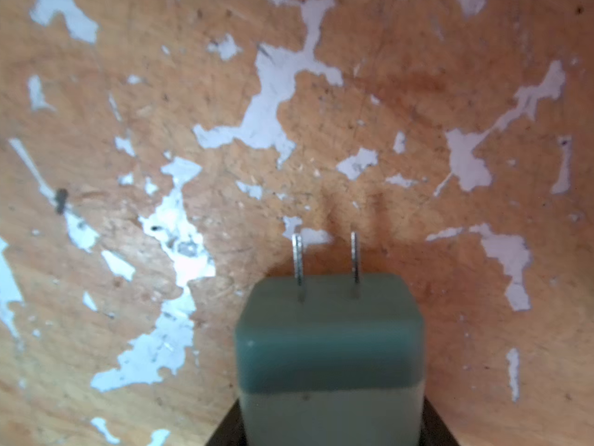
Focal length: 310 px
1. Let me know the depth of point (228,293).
9.1 centimeters
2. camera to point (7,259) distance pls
9.2 centimeters
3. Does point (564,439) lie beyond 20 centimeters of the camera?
no
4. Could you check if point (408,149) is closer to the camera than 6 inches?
yes
